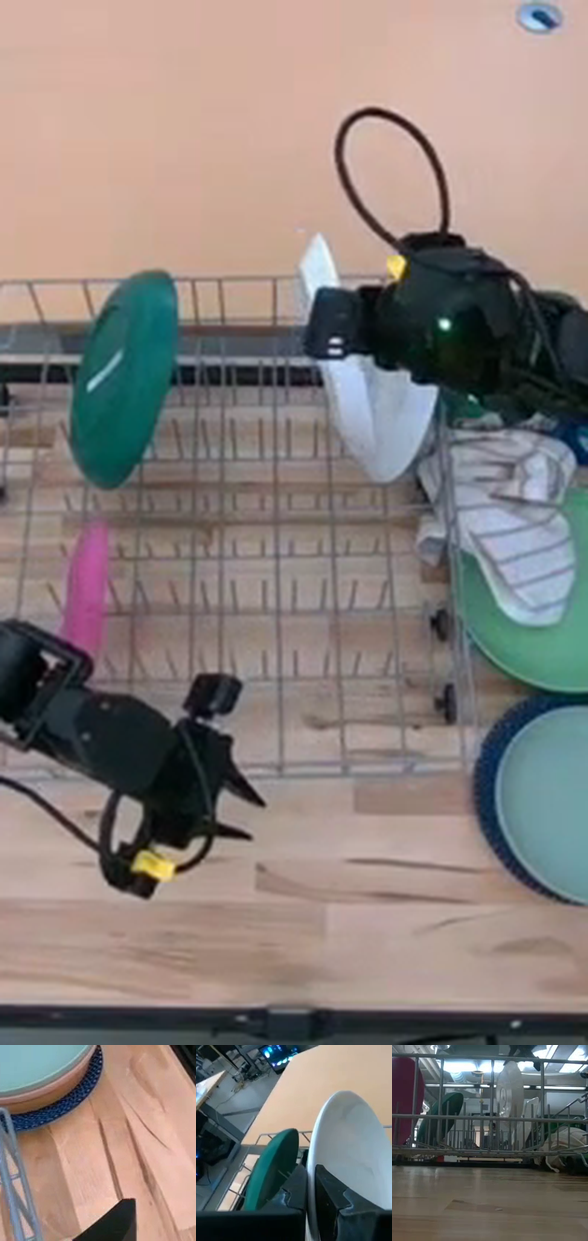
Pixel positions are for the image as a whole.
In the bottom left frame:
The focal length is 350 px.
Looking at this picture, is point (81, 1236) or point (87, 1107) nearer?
point (81, 1236)

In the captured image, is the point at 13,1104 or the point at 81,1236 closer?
the point at 81,1236

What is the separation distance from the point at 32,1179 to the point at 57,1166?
0.03 m

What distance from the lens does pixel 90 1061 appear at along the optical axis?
436 mm

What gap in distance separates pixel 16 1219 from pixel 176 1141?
0.24 metres

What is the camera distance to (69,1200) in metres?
0.35

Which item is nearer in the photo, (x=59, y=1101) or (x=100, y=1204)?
(x=100, y=1204)

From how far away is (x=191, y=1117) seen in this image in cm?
39.8

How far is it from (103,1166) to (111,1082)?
4.88 inches

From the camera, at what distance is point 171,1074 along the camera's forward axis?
44.1 cm

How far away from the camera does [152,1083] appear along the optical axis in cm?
43.4

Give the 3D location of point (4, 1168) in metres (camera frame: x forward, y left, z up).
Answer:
(0.190, 0.049, -0.014)

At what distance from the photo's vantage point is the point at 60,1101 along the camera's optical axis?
413 mm

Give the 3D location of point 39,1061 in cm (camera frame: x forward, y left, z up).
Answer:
(42.0, 6.7, 9.5)

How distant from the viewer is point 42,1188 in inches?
14.25

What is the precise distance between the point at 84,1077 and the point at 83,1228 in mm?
184

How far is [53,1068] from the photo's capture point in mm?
409

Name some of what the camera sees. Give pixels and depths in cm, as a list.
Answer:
- brown plate (41, 1098): 38.2 cm
